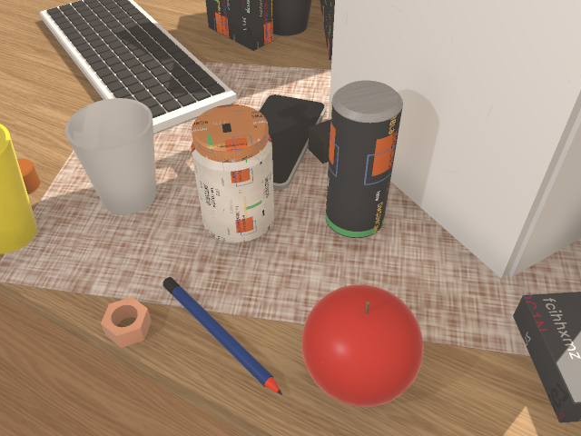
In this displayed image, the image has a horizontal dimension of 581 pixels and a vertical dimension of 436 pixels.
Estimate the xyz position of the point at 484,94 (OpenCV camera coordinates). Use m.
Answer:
(0.139, -0.089, 0.416)

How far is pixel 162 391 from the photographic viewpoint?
1.05 m

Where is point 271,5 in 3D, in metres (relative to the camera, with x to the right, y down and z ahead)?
(-0.024, -0.274, 0.728)

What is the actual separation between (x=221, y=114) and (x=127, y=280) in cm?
16.2

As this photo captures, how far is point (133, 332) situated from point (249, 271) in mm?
111

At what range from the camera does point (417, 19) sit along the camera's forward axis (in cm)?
44.4

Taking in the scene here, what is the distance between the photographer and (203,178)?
455 millimetres

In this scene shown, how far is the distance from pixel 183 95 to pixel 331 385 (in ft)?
1.33

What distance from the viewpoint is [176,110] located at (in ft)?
2.06

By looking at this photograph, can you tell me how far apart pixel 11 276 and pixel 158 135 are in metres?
0.22

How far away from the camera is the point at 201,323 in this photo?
0.44 metres

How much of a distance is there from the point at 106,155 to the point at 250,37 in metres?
0.34

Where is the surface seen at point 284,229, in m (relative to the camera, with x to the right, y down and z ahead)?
(-0.006, 0.010, 0.518)

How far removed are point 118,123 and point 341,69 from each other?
22.4cm

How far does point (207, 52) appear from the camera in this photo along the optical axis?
74.7cm

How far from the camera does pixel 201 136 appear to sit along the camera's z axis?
43.8 centimetres

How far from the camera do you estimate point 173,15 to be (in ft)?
2.70

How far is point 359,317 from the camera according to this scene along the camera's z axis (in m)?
0.36
